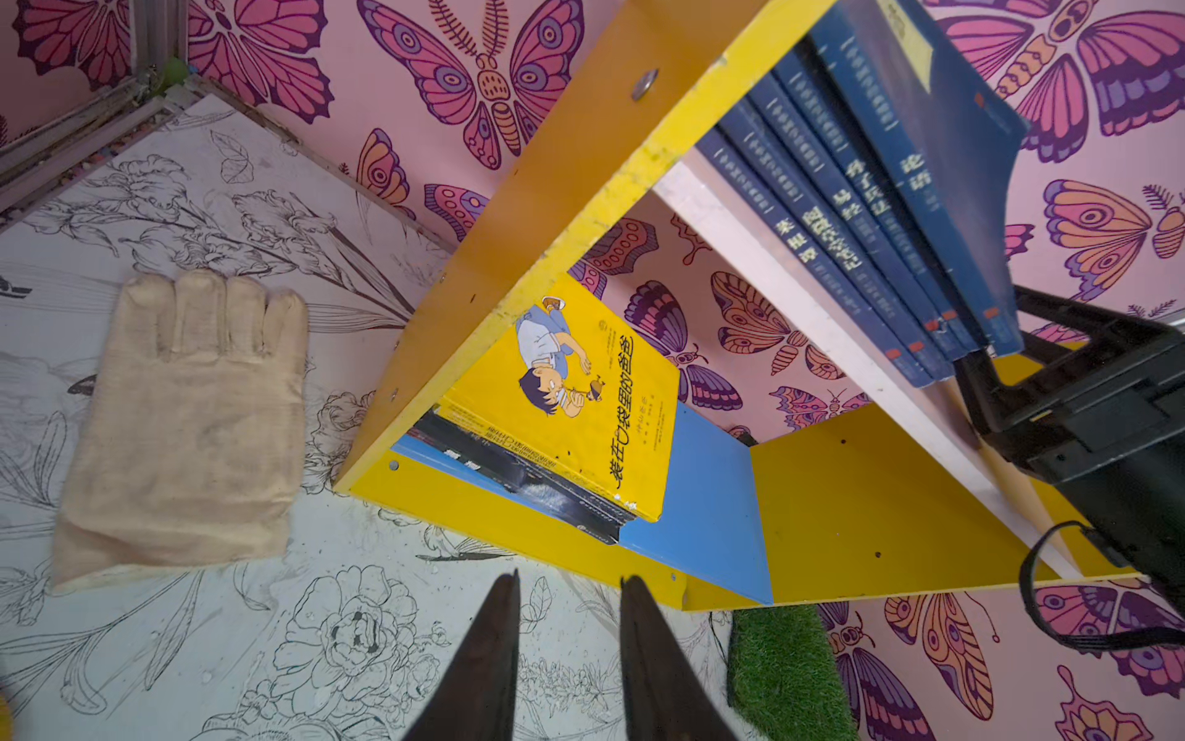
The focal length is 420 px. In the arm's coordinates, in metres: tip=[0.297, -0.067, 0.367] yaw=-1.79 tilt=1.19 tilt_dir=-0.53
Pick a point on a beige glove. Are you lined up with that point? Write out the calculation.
Beige glove: pixel (186, 423)
Where the gripper would land, going straight down: (276, 659)
Gap right in the picture ≈ -0.119 m
Gap up in the picture ≈ 0.147 m
Picture right, in the arm's axes = (cos(yaw), sin(yaw)) = (cos(-1.79), sin(-1.79)) = (-0.217, -0.976)
Picture up, in the arm's axes = (-sin(yaw), cos(yaw)) = (0.976, -0.217)
Move = gap right * picture right + gap up * picture up = -0.119 * (-0.217, -0.976) + 0.147 * (0.976, -0.217) = (0.169, 0.084) m
Target = tip + move = (0.297, -0.067) + (0.169, 0.084) = (0.466, 0.017) m
Distance to move = sqrt(0.169^2 + 0.084^2) = 0.189 m
Lined up (within 0.02 m)? 0.189 >= 0.02, so no
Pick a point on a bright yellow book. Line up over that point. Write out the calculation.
Bright yellow book: pixel (577, 397)
Where the gripper would land, going straight down: (276, 659)
Gap right in the picture ≈ 0.117 m
Gap up in the picture ≈ 0.157 m
Picture right, in the arm's axes = (cos(yaw), sin(yaw)) = (cos(-1.79), sin(-1.79)) = (-0.217, -0.976)
Picture up, in the arm's axes = (-sin(yaw), cos(yaw)) = (0.976, -0.217)
Move = gap right * picture right + gap up * picture up = 0.117 * (-0.217, -0.976) + 0.157 * (0.976, -0.217) = (0.128, -0.148) m
Target = tip + move = (0.297, -0.067) + (0.128, -0.148) = (0.425, -0.215) m
Distance to move = sqrt(0.128^2 + (-0.148)^2) = 0.196 m
Already lined up (within 0.02 m)? 0.196 >= 0.02, so no
